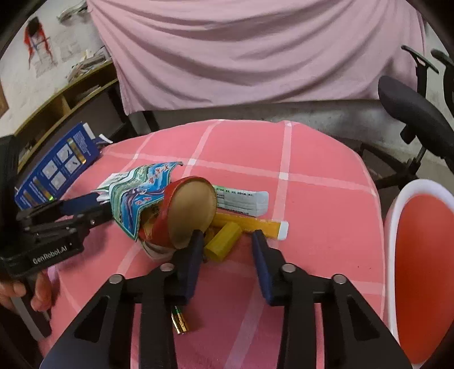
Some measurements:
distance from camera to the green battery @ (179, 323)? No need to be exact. Close to 0.08m.
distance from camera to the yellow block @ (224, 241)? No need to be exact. Close to 0.12m.
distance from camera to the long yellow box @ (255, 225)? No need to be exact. Close to 0.13m.
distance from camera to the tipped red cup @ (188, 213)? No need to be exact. Close to 0.11m.
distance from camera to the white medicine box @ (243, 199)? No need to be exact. Close to 0.14m.
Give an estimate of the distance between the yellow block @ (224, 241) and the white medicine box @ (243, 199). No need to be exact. They're about 0.04m apart.
